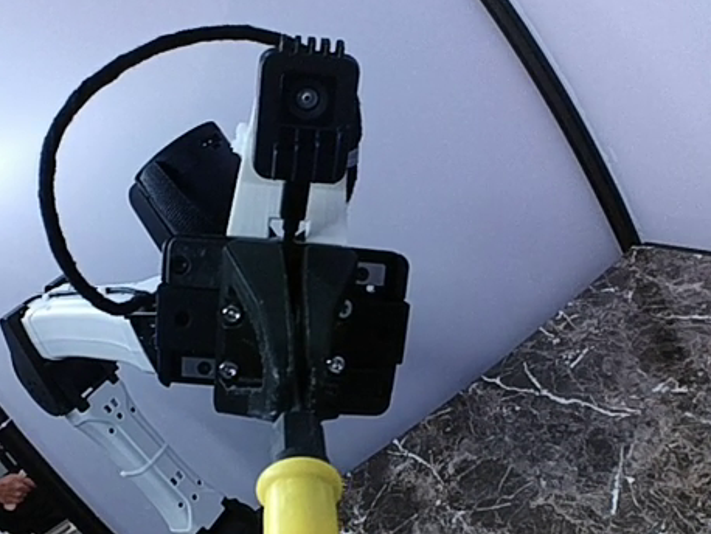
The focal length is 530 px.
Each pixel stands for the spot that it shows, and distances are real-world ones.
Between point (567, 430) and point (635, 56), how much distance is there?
0.485 m

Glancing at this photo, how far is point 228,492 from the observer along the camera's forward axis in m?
0.761

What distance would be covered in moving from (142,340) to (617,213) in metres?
0.791

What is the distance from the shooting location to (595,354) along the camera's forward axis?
0.646 m

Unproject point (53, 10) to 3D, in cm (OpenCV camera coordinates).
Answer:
(-42.5, -38.8, 62.9)

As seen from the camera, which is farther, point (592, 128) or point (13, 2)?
point (592, 128)

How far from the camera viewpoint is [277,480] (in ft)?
0.344

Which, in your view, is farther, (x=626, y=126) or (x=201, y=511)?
(x=626, y=126)

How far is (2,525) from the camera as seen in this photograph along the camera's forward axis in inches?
42.41

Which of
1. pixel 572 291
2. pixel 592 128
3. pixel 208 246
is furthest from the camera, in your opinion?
pixel 572 291

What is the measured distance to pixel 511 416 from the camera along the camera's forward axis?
2.109ft

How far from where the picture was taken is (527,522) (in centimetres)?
47.1

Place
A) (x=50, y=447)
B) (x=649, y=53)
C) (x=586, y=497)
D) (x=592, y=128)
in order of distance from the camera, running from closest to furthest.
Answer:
(x=586, y=497) → (x=649, y=53) → (x=50, y=447) → (x=592, y=128)

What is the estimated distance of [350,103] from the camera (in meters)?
0.188

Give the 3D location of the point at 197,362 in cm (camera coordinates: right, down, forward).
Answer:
(-6.5, 4.0, 21.2)

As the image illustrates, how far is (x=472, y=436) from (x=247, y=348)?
1.782ft

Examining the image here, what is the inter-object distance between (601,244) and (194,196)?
2.588 feet

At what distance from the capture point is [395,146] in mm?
766

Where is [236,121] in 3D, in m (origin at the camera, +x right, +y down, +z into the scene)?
(-0.161, -0.203, 0.708)

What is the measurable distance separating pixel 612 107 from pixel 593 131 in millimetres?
80

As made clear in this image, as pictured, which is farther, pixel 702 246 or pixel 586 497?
pixel 702 246

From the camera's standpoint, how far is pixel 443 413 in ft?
2.440

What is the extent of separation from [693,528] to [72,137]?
84.2 centimetres
